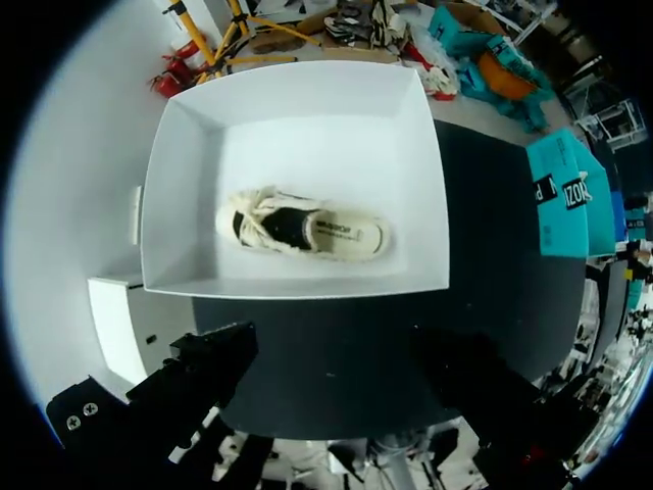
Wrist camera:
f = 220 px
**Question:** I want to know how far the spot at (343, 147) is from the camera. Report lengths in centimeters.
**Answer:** 33.8cm

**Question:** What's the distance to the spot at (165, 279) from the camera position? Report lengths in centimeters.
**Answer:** 25.0cm

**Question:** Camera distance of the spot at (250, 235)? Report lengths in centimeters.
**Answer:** 26.5cm

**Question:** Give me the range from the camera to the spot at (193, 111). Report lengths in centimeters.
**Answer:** 25.9cm

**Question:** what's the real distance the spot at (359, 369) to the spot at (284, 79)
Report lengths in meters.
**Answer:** 0.489m

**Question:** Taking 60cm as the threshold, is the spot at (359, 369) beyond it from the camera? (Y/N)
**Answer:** N

